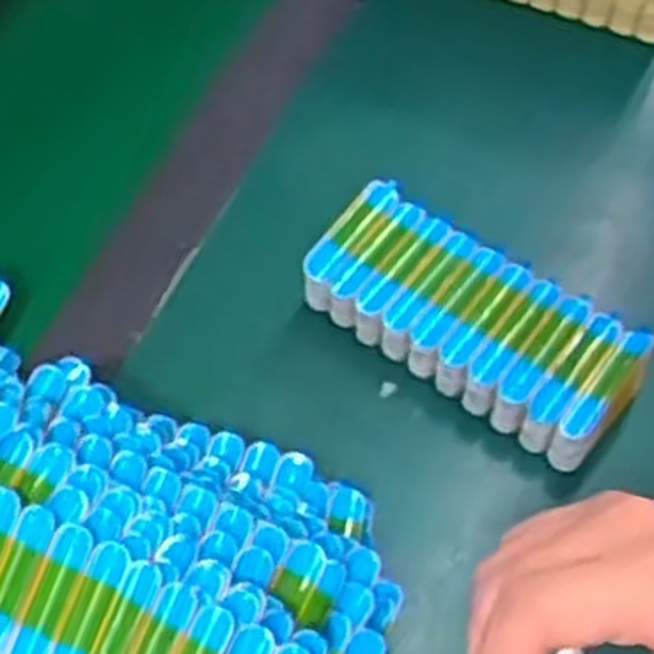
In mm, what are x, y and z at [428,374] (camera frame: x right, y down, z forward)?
(48, 23, 552)

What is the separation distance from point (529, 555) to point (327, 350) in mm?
232

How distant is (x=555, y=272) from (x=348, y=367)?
0.503 feet

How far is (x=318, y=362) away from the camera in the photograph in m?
0.57

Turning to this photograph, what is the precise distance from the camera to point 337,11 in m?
0.70

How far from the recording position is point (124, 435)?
0.47 metres

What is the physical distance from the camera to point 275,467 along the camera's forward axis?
481 mm

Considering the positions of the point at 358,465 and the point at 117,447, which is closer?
the point at 117,447

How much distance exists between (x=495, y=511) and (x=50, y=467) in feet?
0.69

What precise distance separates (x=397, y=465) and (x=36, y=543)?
0.606ft

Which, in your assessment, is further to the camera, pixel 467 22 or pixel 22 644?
pixel 467 22

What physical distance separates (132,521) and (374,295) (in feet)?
0.57

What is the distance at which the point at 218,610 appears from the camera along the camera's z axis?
1.347 ft

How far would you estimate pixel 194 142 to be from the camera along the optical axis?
62.9cm

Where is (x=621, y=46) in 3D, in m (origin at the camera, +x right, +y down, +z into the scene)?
(0.170, -0.162, 0.689)

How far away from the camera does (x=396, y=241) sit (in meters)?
0.56

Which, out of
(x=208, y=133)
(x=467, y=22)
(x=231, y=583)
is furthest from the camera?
(x=467, y=22)

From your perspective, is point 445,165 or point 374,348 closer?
point 374,348

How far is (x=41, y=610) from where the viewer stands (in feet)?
1.41

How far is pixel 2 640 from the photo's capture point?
432 mm

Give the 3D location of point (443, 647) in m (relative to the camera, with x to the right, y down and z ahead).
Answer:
(0.049, 0.134, 0.484)

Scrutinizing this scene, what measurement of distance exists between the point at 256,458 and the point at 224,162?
0.657 feet

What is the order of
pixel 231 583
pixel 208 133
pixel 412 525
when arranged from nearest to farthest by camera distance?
pixel 231 583 < pixel 412 525 < pixel 208 133
